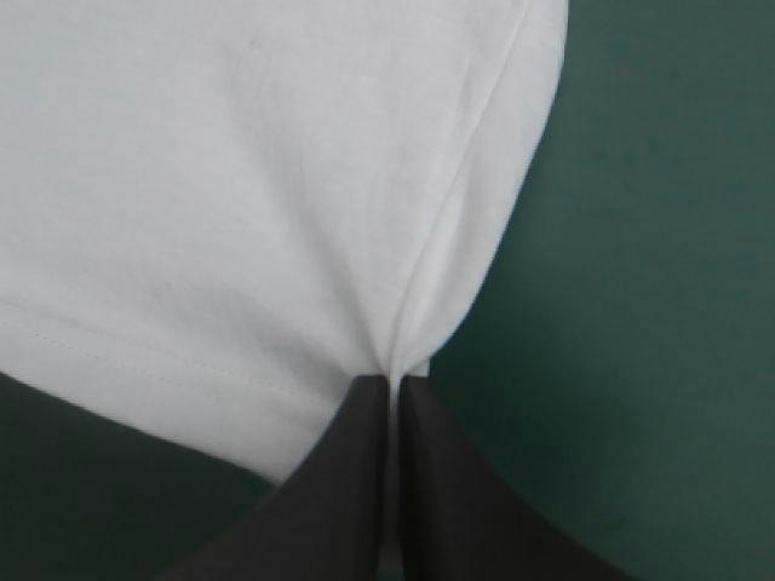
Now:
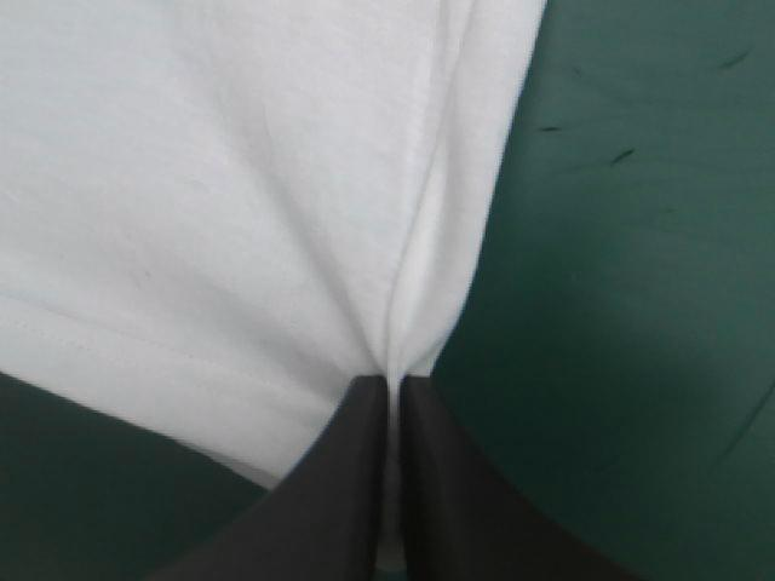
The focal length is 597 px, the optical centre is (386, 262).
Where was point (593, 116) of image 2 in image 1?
hidden
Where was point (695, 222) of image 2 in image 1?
out of view
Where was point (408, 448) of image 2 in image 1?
on the gripper
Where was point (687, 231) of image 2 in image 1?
out of view
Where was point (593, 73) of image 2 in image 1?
hidden
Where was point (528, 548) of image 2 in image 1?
on the gripper
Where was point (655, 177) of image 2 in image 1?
out of view
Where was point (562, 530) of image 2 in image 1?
on the gripper
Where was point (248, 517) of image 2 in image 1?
on the gripper
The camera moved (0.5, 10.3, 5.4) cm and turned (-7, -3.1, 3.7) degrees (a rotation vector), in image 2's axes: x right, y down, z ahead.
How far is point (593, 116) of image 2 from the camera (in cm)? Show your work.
Same point in image 1: hidden, so can't triangulate
Depth: about 14.7 cm
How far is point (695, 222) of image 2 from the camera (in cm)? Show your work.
Same point in image 1: out of view, so can't triangulate
Depth: about 14.3 cm
